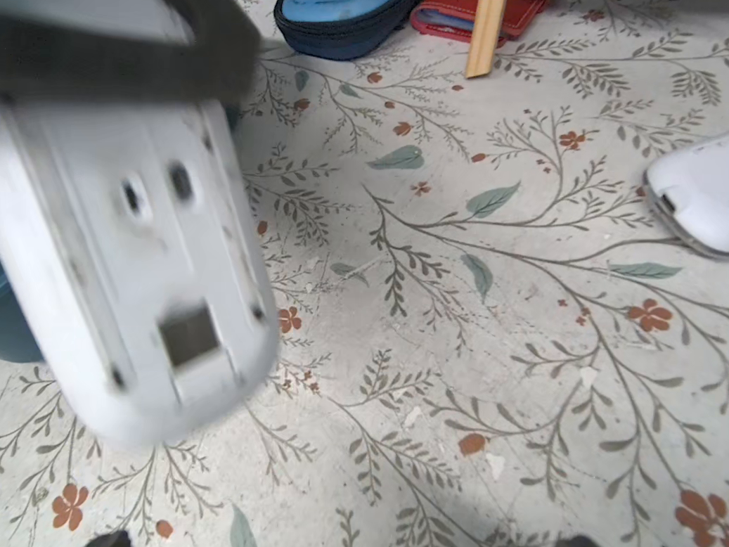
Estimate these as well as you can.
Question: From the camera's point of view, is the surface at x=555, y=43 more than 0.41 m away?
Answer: no

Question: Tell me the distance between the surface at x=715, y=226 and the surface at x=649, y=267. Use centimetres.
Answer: 3.0

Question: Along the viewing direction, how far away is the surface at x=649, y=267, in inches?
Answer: 8.8

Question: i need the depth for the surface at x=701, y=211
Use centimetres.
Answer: 20.5

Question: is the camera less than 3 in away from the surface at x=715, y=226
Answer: no

